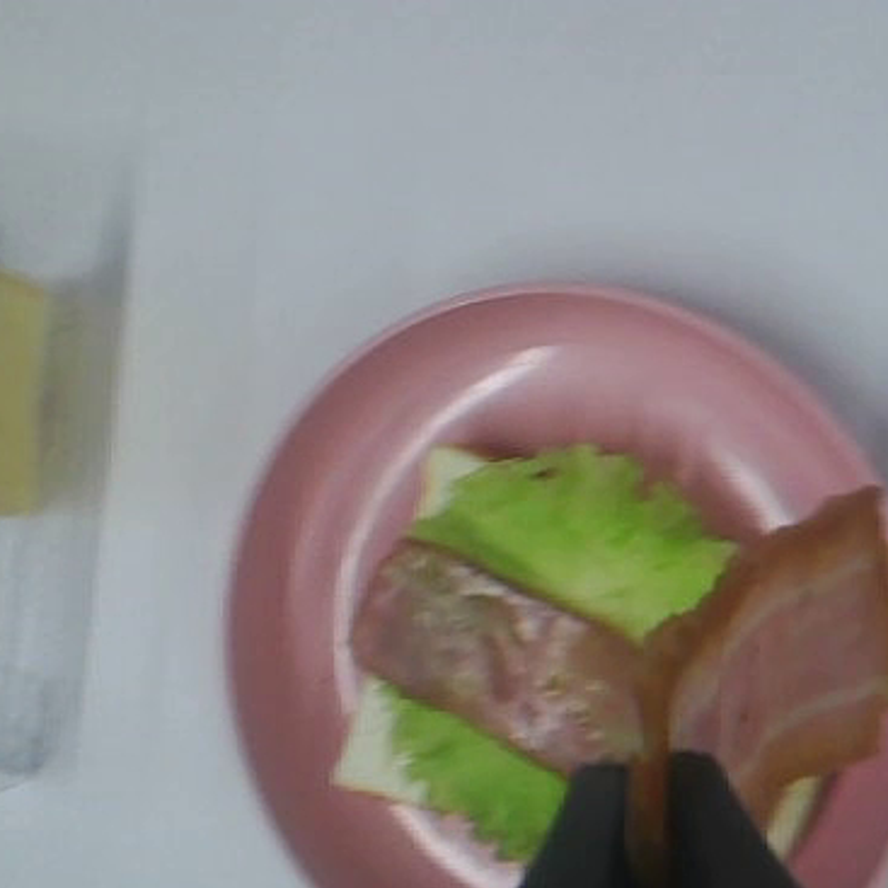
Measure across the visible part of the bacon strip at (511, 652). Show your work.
True span ≈ 3.9 cm
Edge pixels: (476, 724), (538, 598)
Apparent span = √((538 - 476)² + (724 - 598)²) = 140 px
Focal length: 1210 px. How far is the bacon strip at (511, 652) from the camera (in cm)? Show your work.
Distance from the camera = focal length × true span / apparent span = 1210 × 3.9 / 140 = 33.7 cm
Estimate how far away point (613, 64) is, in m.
0.36
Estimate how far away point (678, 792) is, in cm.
10.8
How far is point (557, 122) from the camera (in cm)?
36.2
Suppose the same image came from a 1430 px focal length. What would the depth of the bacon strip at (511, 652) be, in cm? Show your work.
Distance from the camera = focal length × true span / apparent span = 1430 × 3.9 / 140 = 39.8 cm
